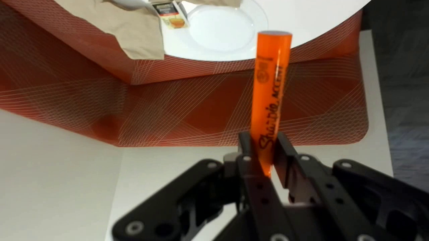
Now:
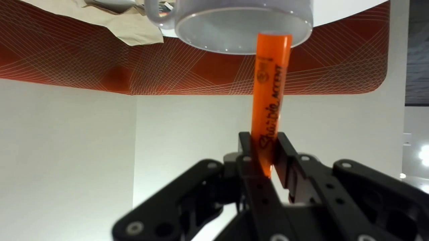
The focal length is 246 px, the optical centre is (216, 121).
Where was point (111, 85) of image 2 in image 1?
[101, 132]
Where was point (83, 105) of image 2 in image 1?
[67, 150]
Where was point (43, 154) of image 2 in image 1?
[9, 198]
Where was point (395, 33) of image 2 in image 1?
[370, 93]
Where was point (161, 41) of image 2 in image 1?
[162, 58]
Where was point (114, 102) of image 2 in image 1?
[100, 153]
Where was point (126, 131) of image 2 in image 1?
[106, 185]
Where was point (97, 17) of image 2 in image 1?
[108, 21]
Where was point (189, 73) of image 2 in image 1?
[181, 123]
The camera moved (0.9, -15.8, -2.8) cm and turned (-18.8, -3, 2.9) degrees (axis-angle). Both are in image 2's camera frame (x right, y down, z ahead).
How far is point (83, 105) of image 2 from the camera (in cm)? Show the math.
In image 1: (67, 150)
Lens distortion: small
Corrected for the turn = (67, 150) rotated by (18.8, 3, -2.9) degrees = (82, 76)
Parallax in y = 76 - 105 = -29 px
Pixels from centre = 76 - 121 = -45 px
Depth = (focal length * move down - pixels from centre * move ahead) / parallax = (246 * (-15.8) - (-45) * (-2.8)) / (-29) = (-3886.8 - 126) / (-29) = -4012.8 / (-29) = 138.4 cm
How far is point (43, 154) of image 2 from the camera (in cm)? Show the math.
In image 1: (9, 198)
Lens distortion: small
Corrected for the turn = (9, 198) rotated by (18.8, 3, -2.9) degrees = (41, 123)
Parallax in y = 123 - 154 = -31 px
Pixels from centre = 123 - 121 = 2 px
Depth = (focal length * move down - pixels from centre * move ahead) / parallax = (246 * (-15.8) - 2 * (-2.8)) / (-31) = (-3886.8 - (-5.6)) / (-31) = -3881.2 / (-31) = 125.2 cm
